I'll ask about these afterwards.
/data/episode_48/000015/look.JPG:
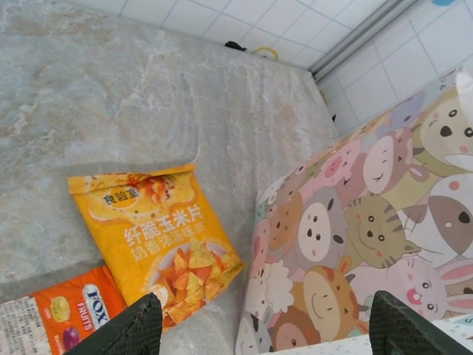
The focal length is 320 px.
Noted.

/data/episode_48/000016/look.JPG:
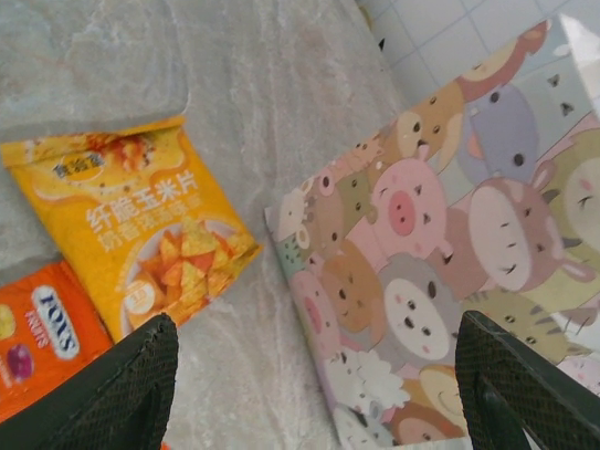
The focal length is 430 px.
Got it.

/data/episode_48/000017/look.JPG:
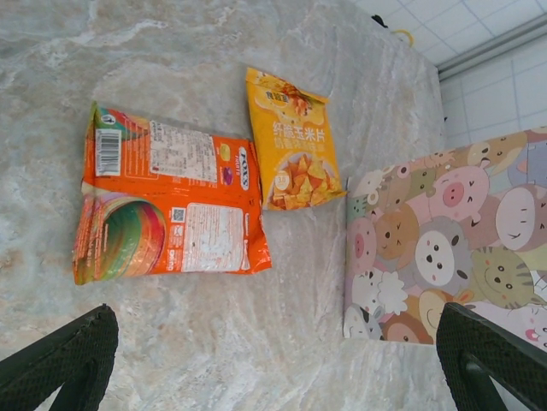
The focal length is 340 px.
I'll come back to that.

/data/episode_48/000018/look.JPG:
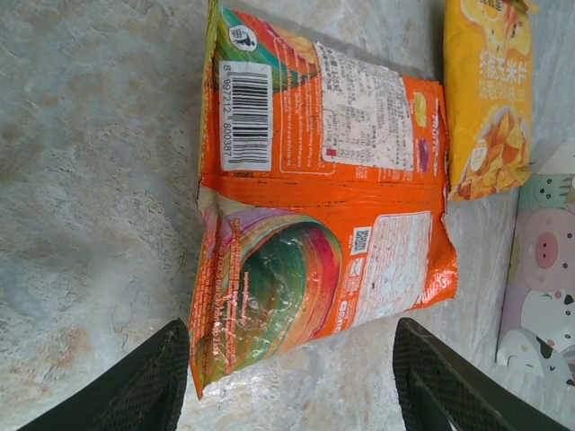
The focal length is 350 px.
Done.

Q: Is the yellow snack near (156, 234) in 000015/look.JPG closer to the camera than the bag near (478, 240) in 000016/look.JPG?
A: no
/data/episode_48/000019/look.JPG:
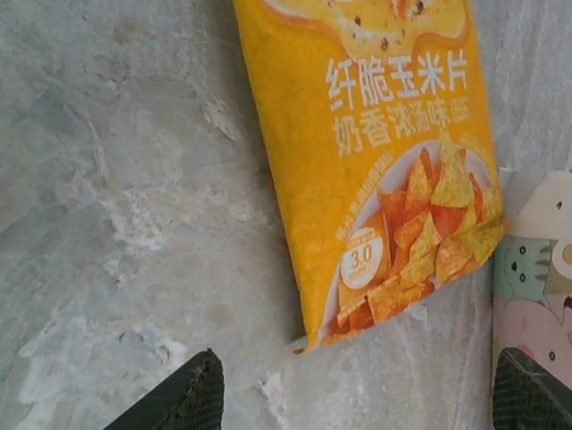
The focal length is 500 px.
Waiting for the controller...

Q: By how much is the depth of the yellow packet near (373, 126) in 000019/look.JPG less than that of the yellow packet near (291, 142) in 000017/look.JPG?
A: 204 millimetres
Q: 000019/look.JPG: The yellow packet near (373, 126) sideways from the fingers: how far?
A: right by 5 millimetres
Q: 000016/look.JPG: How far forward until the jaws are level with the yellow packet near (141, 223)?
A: 178 millimetres
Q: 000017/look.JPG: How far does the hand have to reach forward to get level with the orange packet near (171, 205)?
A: 166 millimetres
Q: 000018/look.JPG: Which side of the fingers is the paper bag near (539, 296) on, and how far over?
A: right by 206 millimetres
